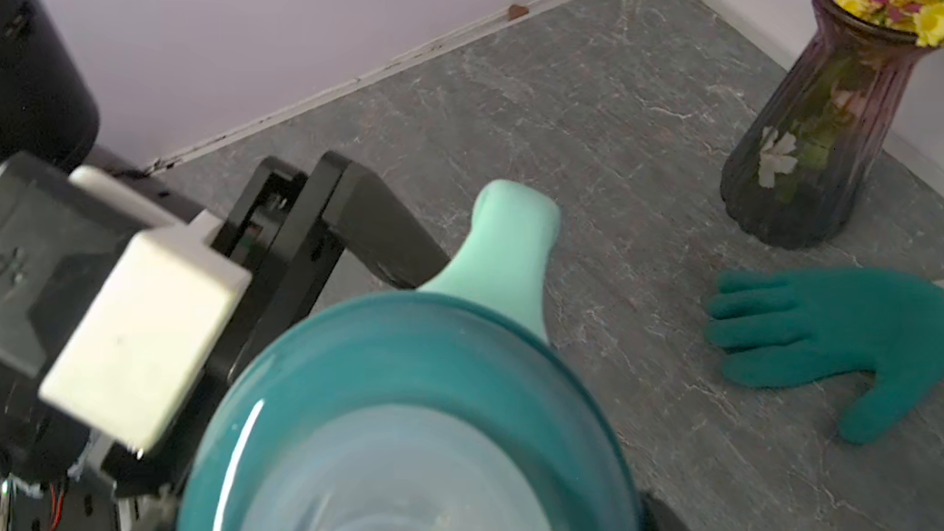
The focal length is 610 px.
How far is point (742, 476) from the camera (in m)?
0.423
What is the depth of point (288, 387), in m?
0.084
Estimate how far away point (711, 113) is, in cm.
61.1
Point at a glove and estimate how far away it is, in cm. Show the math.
Location: (802, 325)
Opposite edges: (875, 269), (875, 437)
Span in the image = 437 - 269 = 168 px
Physical span: about 12.5 cm
Depth = focal length * physical span / span in the image = 610 * 12.5 / 168 = 45.4 cm
